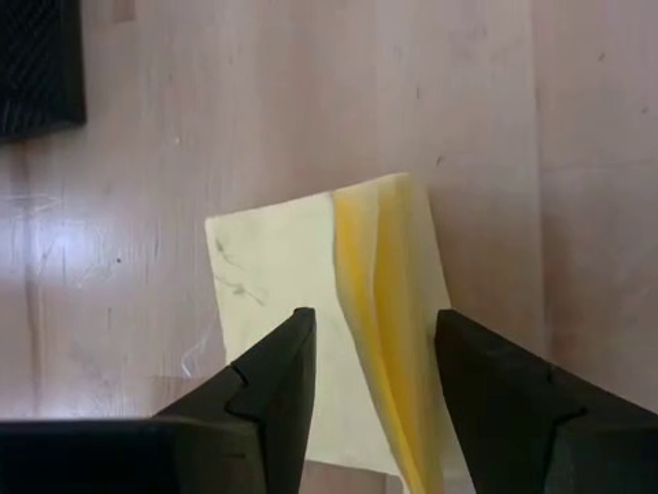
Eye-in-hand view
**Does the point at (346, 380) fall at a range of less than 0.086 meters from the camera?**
no

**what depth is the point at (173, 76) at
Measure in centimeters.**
15.8 centimeters

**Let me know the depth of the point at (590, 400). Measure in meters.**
0.062 meters

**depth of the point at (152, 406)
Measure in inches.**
6.3 inches

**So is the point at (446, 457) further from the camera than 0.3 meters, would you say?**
no

